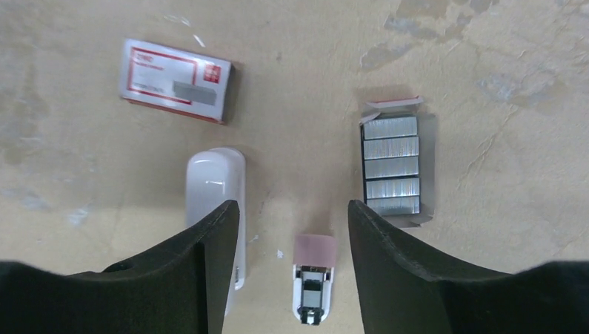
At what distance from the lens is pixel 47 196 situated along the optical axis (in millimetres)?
241

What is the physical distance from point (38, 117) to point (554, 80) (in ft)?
1.140

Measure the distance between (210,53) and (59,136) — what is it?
127 millimetres

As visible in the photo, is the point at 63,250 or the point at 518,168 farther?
the point at 63,250

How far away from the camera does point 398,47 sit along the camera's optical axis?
0.202m

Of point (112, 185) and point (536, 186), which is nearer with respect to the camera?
point (536, 186)

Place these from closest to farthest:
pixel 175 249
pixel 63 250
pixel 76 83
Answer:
pixel 175 249
pixel 76 83
pixel 63 250

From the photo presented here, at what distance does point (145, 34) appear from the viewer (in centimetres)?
21.2

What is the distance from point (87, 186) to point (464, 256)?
11.00 inches

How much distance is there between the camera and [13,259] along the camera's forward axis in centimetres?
25.5

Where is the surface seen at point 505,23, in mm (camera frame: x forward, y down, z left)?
(194, -87, -128)

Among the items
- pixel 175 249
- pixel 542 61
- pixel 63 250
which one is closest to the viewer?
pixel 175 249

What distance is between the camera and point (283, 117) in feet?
0.709

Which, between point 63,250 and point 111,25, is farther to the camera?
point 63,250

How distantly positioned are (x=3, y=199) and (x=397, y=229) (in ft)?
0.960

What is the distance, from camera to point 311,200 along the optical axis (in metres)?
0.226

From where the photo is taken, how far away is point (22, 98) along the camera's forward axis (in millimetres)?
228

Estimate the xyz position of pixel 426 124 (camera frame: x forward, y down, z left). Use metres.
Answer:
(0.206, -0.027, -0.085)

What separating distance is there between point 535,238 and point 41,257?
0.371m

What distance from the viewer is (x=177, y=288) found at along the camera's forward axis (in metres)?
0.073

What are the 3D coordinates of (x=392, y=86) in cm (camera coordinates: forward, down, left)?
(20.7, -5.1, -6.3)

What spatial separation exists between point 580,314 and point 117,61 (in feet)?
0.829

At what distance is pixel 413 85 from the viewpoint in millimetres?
206
